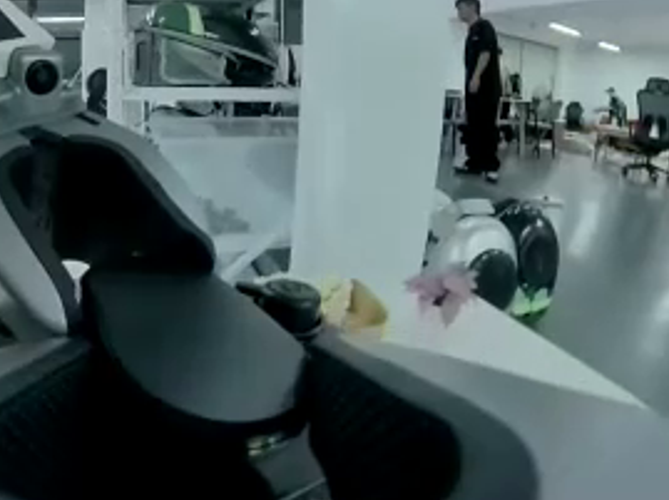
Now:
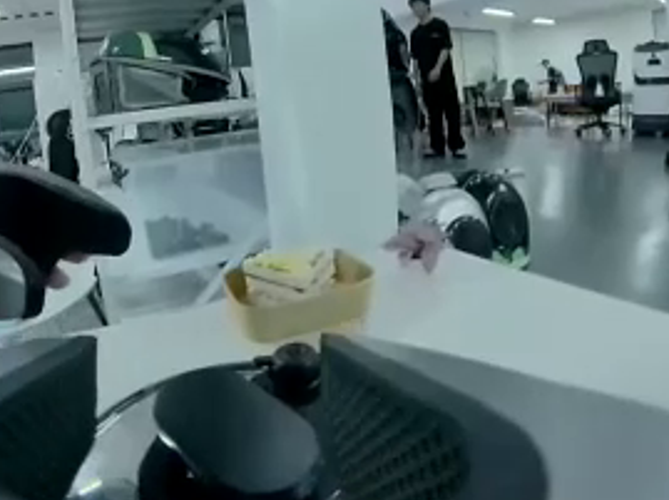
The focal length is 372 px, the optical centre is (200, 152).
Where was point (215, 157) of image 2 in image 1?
[249, 143]
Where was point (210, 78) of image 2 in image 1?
[255, 62]
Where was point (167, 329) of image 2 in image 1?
hidden
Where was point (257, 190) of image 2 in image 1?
[287, 183]
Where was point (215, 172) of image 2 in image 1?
[247, 157]
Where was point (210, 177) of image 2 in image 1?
[241, 162]
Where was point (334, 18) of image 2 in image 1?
[396, 21]
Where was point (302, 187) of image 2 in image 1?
[332, 194]
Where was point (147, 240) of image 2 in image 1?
hidden
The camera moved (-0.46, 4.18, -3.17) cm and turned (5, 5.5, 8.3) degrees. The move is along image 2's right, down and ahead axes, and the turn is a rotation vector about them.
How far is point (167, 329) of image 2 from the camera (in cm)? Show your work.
Same point in image 1: hidden, so can't triangulate
Depth ≈ 41.8 cm
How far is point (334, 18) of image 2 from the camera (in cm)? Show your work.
Same point in image 1: (396, 21)
Lens distortion: too large to triangulate
Depth ≈ 78.0 cm
